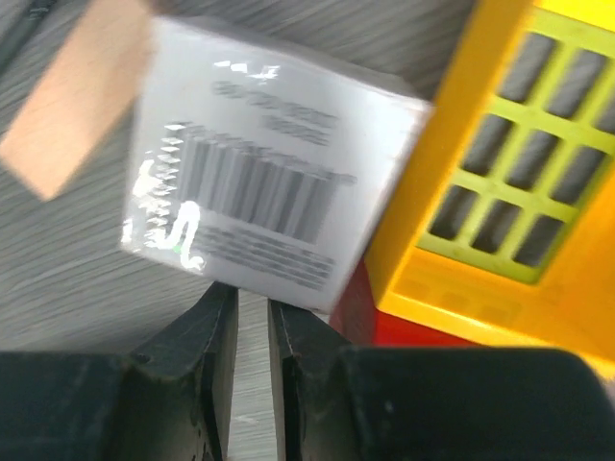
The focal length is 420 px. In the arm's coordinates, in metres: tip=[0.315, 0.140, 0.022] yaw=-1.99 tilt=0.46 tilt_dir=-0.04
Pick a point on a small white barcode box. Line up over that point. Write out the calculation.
Small white barcode box: pixel (277, 130)
Spot straight below the gripper: (257, 268)
Gap right in the image ≈ 0.015 m
Gap up in the image ≈ 0.065 m
Image right, in the arm's axes = (cos(yaw), sin(yaw)) = (cos(-1.99), sin(-1.99)) = (-0.407, -0.913)
Image up, in the arm's axes = (-sin(yaw), cos(yaw)) = (0.913, -0.407)
Move = gap right × image right + gap up × image up = 0.015 × (-0.407, -0.913) + 0.065 × (0.913, -0.407) = (0.053, -0.040) m
New position = tip + move = (0.315, 0.140) + (0.053, -0.040) = (0.368, 0.100) m
Distance to move = √(0.053² + (-0.040)²) = 0.066 m
Lined up before the move (within 0.02 m)? 0.066 ≥ 0.02, so no
